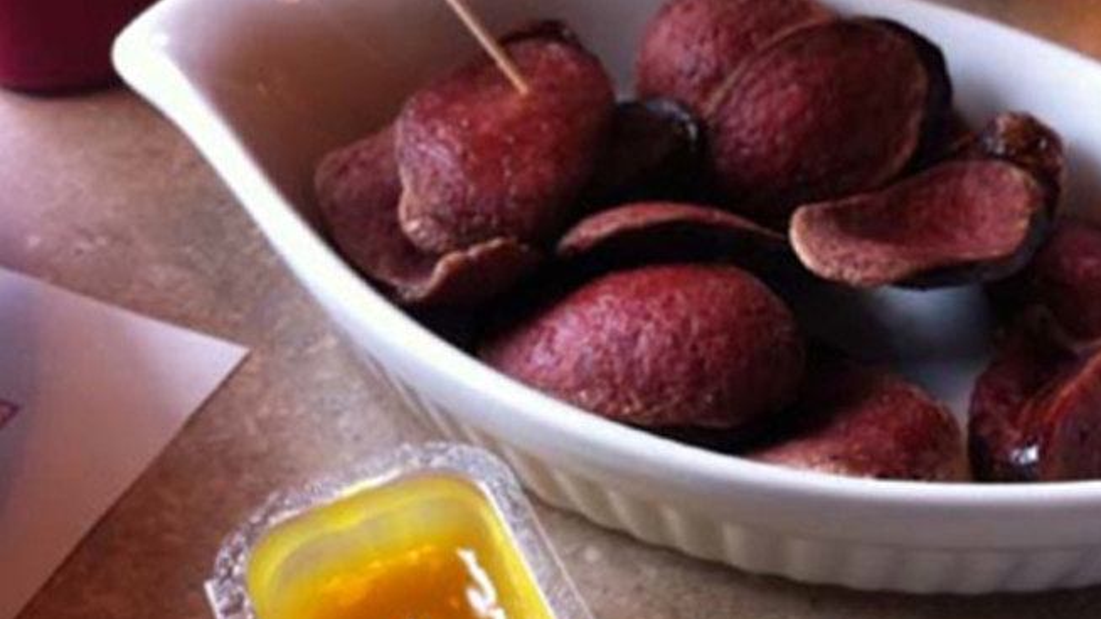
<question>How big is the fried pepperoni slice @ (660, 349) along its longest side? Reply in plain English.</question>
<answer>From one end to the other, the fried pepperoni slice @ (660, 349) is roughly 4.5 cm.</answer>
